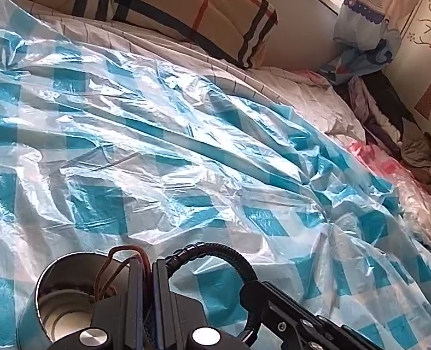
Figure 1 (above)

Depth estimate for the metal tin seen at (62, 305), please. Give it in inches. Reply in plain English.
Estimated at 8.8 inches.

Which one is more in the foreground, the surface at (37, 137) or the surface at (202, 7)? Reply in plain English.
The surface at (37, 137), I think.

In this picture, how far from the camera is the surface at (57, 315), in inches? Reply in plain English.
It's about 8.5 inches away.

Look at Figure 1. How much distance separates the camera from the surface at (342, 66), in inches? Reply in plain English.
The surface at (342, 66) sits about 56.4 inches away.

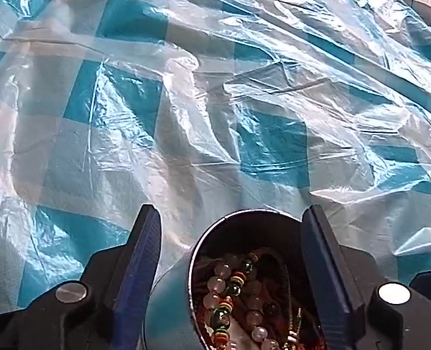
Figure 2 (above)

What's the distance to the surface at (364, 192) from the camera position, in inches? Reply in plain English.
Close to 11.0 inches.

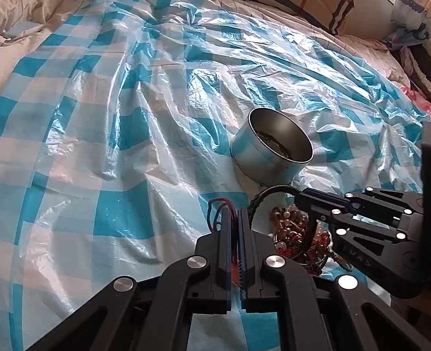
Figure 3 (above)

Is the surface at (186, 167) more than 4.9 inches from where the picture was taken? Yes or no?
yes

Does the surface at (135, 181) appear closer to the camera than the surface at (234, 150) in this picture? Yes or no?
yes

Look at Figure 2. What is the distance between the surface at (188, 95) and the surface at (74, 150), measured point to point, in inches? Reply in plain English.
Somewhere around 3.8 inches.

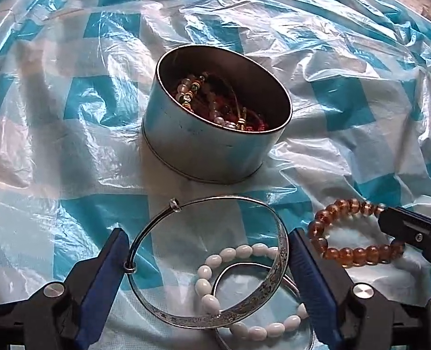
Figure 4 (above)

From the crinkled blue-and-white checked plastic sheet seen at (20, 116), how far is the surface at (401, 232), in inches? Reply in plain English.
Around 10.9 inches.

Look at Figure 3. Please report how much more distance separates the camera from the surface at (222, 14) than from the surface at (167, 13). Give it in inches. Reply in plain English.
Depth difference is 3.6 inches.

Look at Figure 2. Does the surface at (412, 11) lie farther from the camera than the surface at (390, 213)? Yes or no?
yes

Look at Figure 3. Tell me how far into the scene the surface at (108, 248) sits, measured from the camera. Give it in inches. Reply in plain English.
The depth is 6.9 inches.

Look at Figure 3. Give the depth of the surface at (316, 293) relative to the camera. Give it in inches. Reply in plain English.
2.7 inches.

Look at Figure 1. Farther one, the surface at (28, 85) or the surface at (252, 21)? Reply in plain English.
The surface at (252, 21) is deeper.

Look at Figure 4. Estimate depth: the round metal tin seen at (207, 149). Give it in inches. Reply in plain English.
Estimated at 6.8 inches.

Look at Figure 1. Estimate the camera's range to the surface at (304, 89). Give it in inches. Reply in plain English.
I'd estimate 47.6 inches.

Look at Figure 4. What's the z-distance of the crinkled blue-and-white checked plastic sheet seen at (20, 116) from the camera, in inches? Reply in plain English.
6.6 inches, roughly.

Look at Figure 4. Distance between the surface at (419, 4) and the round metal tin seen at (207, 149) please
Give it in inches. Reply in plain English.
Straight line: 45.2 inches.

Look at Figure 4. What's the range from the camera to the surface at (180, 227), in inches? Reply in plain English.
6.5 inches from the camera.

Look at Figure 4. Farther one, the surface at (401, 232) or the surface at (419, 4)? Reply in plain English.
The surface at (419, 4) is more distant.

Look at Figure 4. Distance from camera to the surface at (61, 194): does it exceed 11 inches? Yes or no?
no

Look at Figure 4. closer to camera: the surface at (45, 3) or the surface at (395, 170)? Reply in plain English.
The surface at (395, 170), by the look of it.

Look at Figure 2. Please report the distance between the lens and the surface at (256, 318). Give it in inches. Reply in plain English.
Maybe 7.8 inches.

